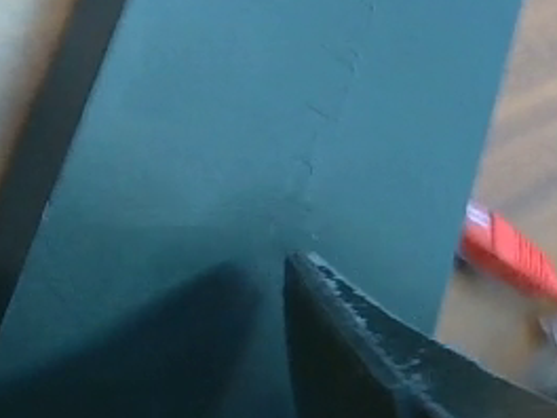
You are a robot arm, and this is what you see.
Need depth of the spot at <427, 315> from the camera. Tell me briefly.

Around 19.2 cm.

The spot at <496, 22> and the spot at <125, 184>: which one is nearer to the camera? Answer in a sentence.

The nearer one is the spot at <125, 184>.

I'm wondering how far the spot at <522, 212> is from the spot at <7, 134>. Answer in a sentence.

I get 15.9 cm.

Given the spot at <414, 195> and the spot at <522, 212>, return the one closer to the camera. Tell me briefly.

the spot at <414, 195>

